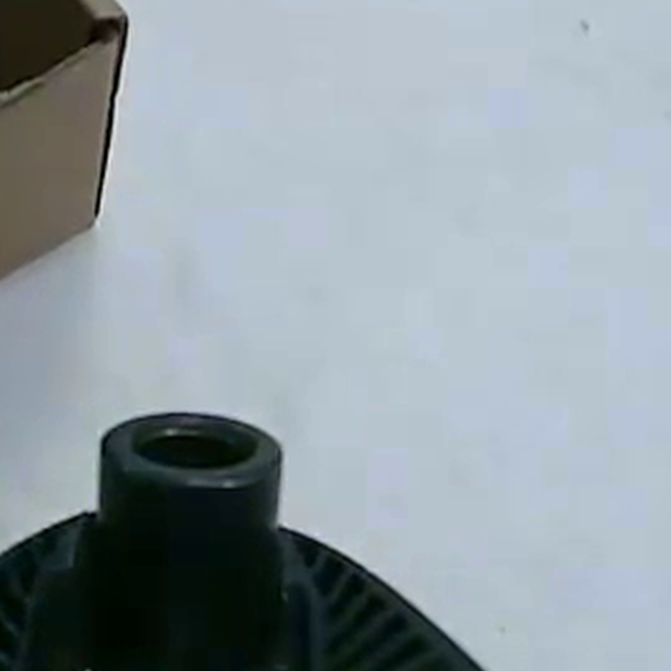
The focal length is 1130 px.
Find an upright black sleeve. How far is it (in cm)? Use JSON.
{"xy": [189, 494], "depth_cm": 11.6}
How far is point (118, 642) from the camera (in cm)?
12.4
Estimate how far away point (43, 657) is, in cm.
11.3
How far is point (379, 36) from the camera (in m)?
0.24
